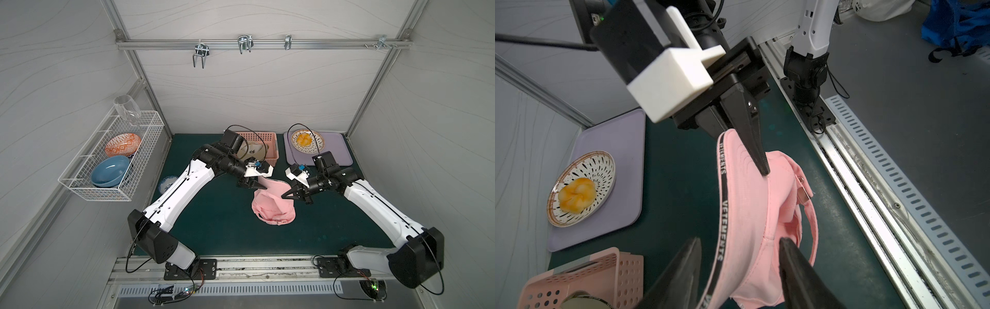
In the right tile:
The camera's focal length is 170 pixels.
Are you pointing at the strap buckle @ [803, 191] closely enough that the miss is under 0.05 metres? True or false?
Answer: false
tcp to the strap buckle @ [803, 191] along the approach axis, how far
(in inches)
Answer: Roughly 5.5 inches.
